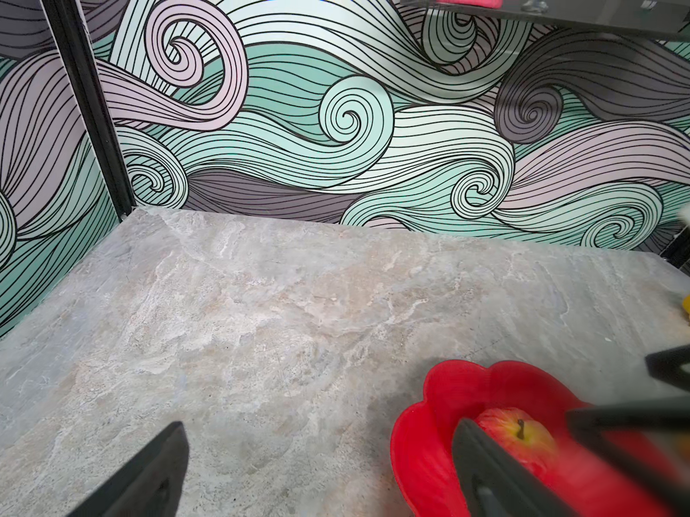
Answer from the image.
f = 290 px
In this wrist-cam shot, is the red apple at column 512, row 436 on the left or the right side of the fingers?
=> right
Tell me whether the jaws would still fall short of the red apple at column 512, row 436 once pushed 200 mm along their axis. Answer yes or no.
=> no
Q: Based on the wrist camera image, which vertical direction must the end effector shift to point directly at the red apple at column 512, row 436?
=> down
